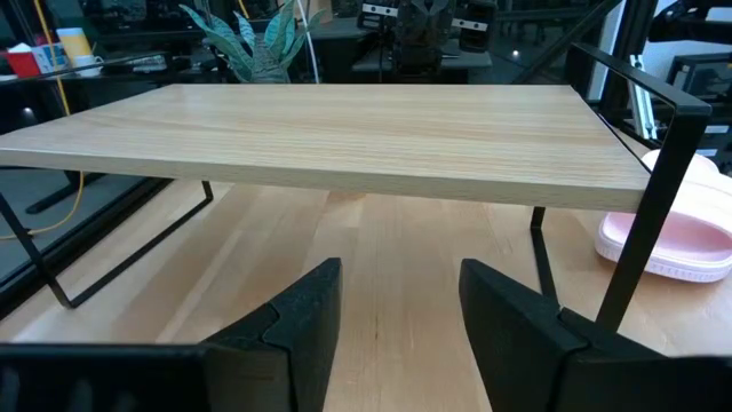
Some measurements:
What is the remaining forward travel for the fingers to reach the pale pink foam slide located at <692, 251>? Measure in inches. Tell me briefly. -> The pale pink foam slide located at <692, 251>: 7.5 inches.
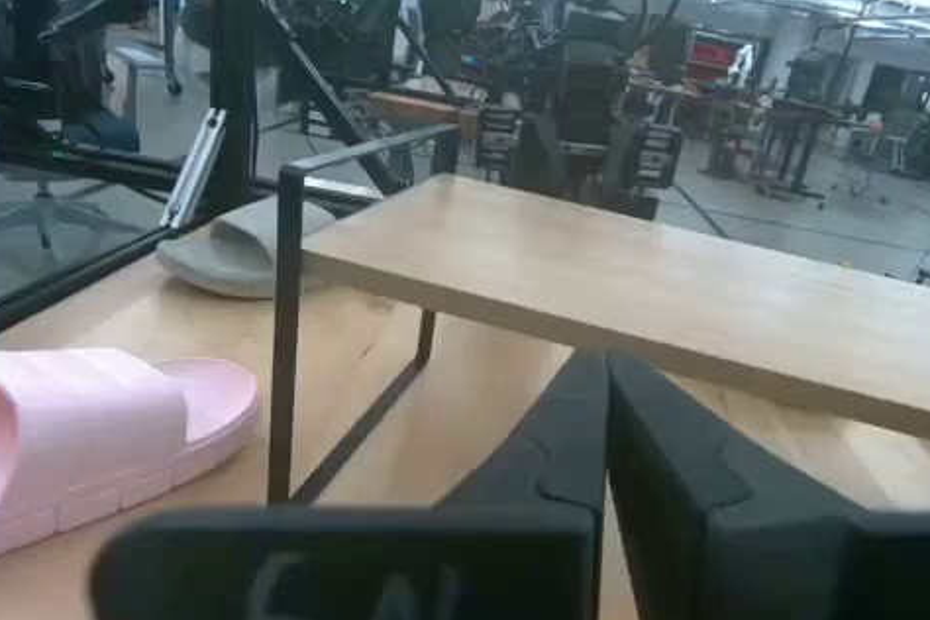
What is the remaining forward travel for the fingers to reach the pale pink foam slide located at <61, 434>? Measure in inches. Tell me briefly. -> The pale pink foam slide located at <61, 434>: 5.2 inches.
